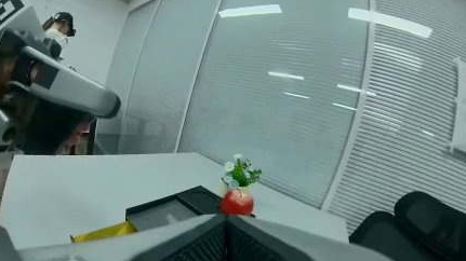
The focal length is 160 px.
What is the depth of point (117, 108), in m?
0.135
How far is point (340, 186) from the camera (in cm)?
70.8
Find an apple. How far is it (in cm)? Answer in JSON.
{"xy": [238, 202], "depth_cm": 36.0}
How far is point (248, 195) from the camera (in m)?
0.387
